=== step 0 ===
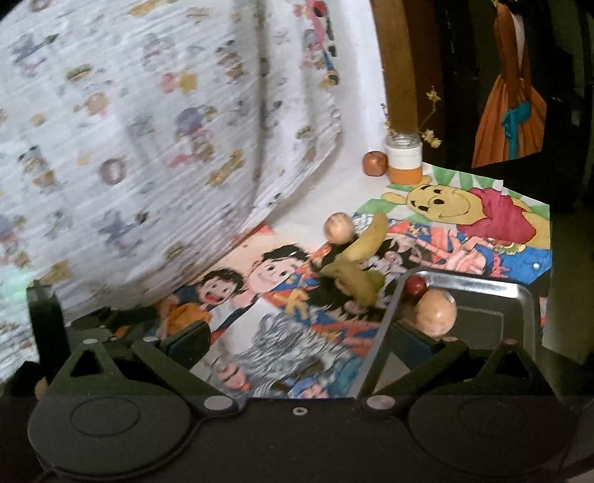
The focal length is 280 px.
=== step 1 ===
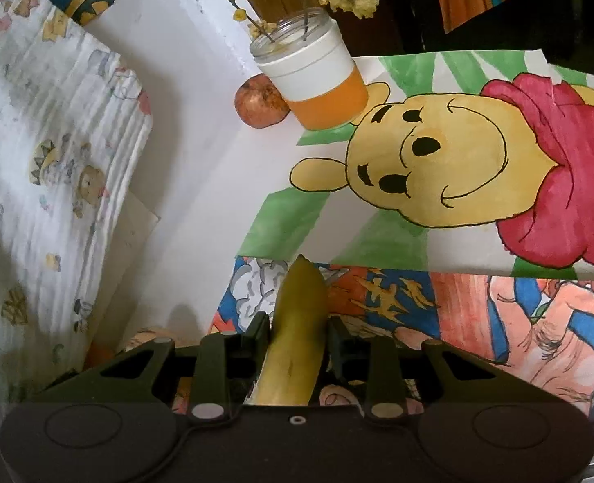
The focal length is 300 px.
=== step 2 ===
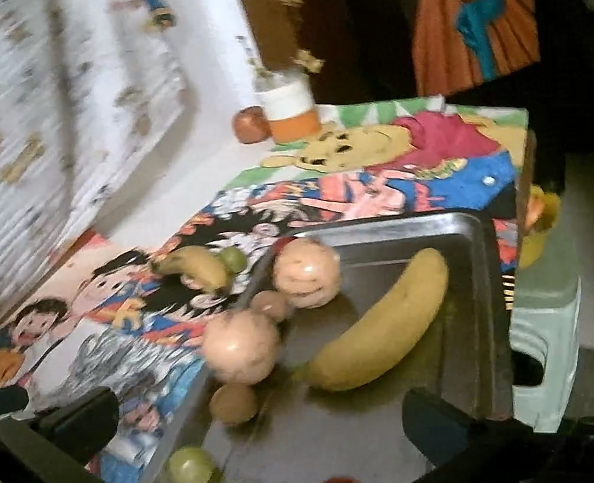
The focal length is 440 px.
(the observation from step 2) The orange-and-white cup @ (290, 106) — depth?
about 0.648 m
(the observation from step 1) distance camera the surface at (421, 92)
about 0.255 m
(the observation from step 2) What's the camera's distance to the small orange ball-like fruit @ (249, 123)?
about 0.714 m
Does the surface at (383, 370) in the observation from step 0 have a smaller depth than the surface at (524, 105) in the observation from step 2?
yes
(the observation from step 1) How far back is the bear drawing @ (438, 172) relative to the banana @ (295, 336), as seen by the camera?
about 0.086 m
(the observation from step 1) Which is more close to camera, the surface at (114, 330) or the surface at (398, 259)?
the surface at (398, 259)
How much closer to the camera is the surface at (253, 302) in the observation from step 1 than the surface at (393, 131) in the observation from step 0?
0.344 m
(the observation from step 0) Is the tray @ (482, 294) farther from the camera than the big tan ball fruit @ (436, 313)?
yes
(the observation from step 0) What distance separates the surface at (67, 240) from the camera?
about 0.269 m
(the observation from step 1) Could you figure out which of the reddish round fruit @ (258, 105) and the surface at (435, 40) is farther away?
the surface at (435, 40)
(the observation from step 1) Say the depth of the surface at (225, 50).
about 0.332 m
